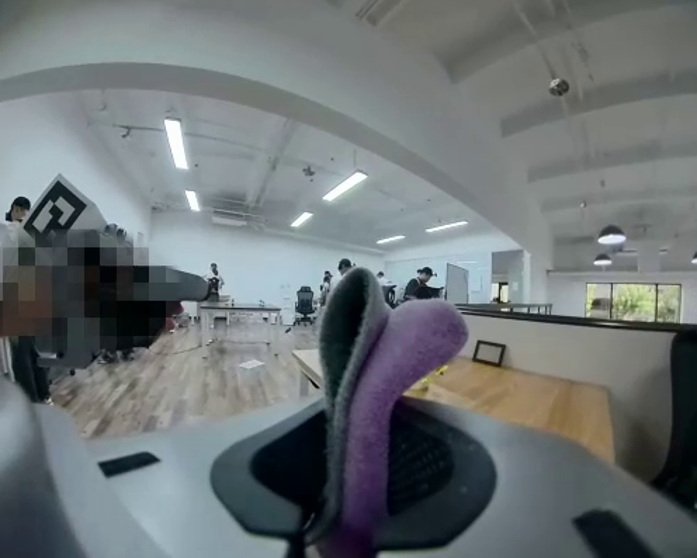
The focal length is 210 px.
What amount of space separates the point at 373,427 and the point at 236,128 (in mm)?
3709

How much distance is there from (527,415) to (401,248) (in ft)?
18.839

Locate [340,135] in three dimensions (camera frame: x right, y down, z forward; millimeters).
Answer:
(-59, -993, 1312)

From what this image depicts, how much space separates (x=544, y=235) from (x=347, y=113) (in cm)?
572.4

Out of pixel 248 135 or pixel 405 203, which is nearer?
pixel 248 135

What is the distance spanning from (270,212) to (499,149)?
5.271 metres

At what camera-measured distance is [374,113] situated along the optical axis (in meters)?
1.248

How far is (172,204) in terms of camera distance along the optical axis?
4.275m

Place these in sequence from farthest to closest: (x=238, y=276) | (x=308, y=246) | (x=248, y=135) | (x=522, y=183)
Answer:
(x=308, y=246) → (x=238, y=276) → (x=522, y=183) → (x=248, y=135)

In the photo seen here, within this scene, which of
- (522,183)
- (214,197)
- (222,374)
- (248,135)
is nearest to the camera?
(222,374)

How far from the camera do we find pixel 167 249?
14.265 feet

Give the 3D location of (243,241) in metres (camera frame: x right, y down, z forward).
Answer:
(-2.788, -1.021, 5.305)

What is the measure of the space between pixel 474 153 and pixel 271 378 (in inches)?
141.00

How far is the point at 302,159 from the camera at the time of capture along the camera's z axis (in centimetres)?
354.8

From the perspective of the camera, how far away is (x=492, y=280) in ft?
15.576

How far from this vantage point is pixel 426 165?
1.588m

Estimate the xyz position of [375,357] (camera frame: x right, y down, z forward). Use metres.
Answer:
(0.011, 0.031, 0.079)

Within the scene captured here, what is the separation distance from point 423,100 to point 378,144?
85.1 cm

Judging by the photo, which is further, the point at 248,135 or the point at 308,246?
the point at 308,246

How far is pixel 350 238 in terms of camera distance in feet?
19.689

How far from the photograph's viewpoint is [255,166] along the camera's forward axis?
139.60 inches

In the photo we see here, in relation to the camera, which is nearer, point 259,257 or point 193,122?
point 193,122

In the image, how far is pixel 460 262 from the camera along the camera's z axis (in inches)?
210.26
